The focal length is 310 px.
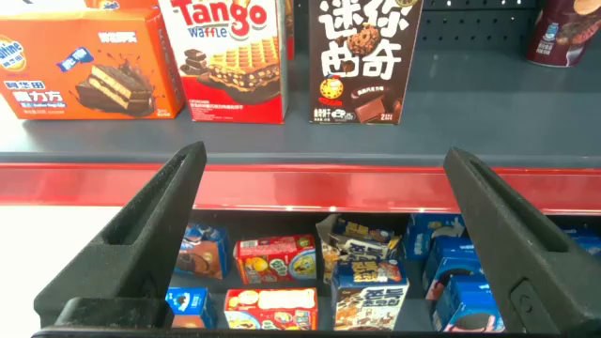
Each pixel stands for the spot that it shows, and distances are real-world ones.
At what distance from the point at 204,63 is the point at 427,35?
36.4cm

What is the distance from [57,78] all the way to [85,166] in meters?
0.105

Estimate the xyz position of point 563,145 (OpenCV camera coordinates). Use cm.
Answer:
(24.0, -2.3, 29.0)

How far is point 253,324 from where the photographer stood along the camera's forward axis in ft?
1.668

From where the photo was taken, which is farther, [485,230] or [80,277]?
[485,230]

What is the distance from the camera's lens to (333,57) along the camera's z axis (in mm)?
275

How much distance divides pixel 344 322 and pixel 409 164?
35.4 centimetres

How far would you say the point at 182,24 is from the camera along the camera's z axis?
10.45 inches

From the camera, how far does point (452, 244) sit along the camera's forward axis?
551 mm

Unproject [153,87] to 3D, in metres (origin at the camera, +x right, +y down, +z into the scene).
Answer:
(-0.151, -0.083, 0.310)

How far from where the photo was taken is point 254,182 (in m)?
0.271

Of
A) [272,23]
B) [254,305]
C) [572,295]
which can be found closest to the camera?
[572,295]

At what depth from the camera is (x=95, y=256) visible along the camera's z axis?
7.3 centimetres

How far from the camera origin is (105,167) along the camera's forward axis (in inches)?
10.58

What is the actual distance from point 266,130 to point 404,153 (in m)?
0.132

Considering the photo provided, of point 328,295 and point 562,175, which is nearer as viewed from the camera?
point 562,175

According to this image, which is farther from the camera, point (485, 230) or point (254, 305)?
point (254, 305)

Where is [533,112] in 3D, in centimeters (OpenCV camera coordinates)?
(24.9, -6.3, 34.1)

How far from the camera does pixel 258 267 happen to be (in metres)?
0.592

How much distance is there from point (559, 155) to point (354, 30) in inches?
8.32

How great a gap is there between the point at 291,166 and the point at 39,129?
0.866ft

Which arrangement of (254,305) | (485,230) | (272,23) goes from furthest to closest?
(254,305) > (272,23) > (485,230)

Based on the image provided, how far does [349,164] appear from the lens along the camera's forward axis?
0.278 metres
